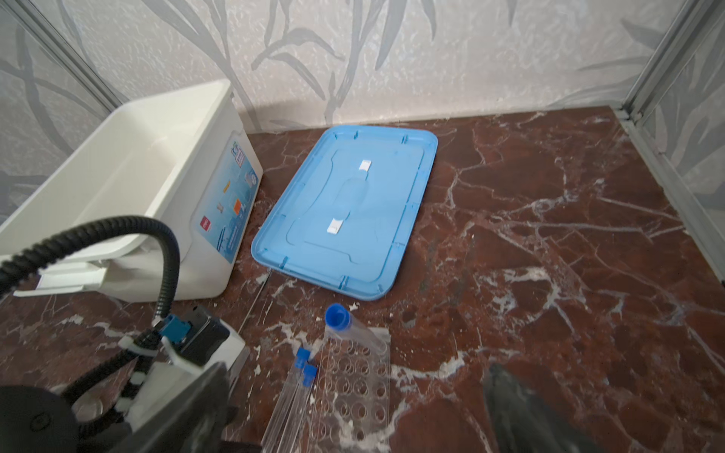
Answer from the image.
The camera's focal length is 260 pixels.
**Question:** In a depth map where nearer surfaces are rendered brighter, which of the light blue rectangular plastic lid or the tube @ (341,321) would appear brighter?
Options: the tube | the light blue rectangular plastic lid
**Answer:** the tube

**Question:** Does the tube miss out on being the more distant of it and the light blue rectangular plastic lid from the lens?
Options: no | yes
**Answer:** yes

